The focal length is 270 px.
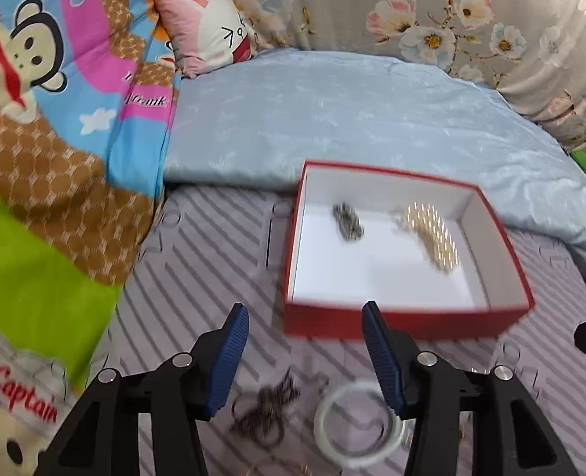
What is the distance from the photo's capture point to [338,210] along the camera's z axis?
0.324m

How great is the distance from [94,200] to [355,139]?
395 mm

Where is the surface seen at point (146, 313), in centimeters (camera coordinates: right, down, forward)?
(-14.4, 7.3, 23.0)

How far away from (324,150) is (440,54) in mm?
868

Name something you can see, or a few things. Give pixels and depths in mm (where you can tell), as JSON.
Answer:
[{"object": "dark chain", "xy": [266, 413]}, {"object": "pink rabbit pillow", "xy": [211, 35], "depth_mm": 608}, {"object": "folded light blue quilt", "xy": [347, 127], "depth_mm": 428}, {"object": "silver watch", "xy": [347, 227], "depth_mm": 309}, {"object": "pearl bracelet", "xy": [430, 237]}, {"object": "white bangle", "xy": [358, 424]}]

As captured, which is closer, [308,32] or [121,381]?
[121,381]

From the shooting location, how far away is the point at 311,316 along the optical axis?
191 mm

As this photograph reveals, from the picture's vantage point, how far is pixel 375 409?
181 mm

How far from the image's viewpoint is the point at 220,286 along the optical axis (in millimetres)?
257

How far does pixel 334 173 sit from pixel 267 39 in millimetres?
877

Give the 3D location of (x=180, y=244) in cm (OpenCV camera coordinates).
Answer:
(-12.9, 0.8, 29.2)

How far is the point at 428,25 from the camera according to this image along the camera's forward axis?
2.163 ft

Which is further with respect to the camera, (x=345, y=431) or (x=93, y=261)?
(x=93, y=261)

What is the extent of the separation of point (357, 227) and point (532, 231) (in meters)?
0.320

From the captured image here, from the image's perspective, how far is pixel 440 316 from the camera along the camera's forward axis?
17.5cm

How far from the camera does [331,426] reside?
174mm

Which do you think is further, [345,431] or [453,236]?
[453,236]

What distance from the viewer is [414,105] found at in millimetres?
558
